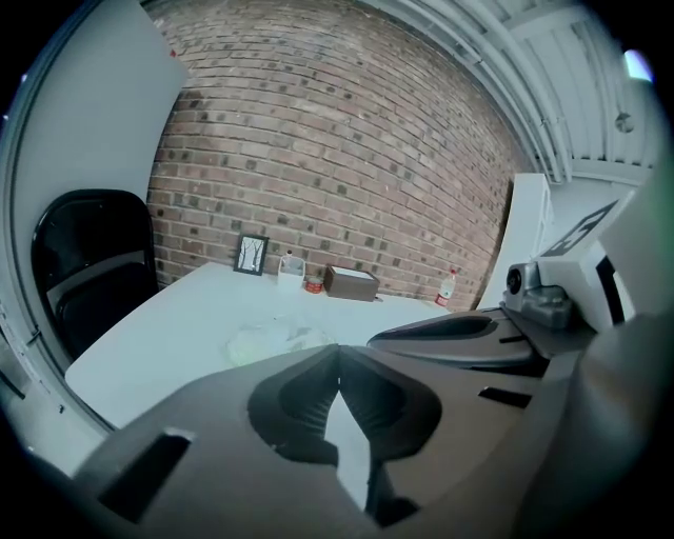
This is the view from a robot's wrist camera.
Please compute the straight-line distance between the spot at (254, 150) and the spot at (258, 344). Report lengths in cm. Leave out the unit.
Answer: 63.7
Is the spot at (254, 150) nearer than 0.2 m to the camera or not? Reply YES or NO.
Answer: NO
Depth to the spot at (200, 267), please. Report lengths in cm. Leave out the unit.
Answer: 47.5
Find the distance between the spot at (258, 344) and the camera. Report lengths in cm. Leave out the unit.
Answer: 21.3
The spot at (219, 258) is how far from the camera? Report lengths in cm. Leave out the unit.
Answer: 55.7
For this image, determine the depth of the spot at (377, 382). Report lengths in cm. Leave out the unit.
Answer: 6.4
